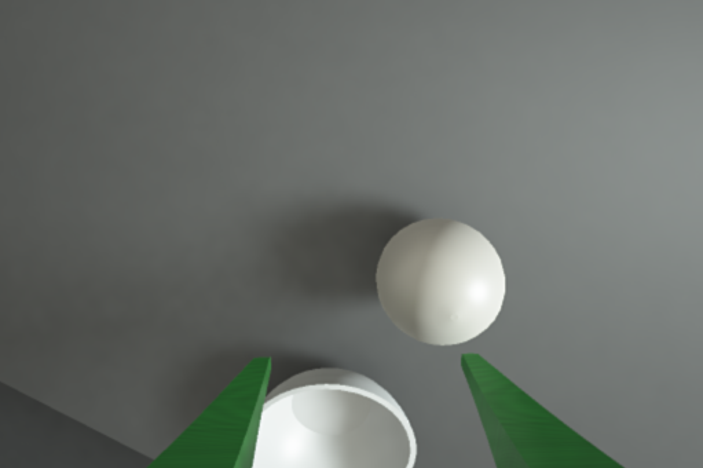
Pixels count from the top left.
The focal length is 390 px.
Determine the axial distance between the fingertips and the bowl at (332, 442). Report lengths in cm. 4.4
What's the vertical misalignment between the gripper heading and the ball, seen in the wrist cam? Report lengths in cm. 4.2 up
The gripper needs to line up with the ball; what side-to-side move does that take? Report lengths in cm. 2.8 to the right
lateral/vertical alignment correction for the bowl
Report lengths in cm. 1.6 to the left and 10.0 down
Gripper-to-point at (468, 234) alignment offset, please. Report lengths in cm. 4.3 to the right and 5.5 up
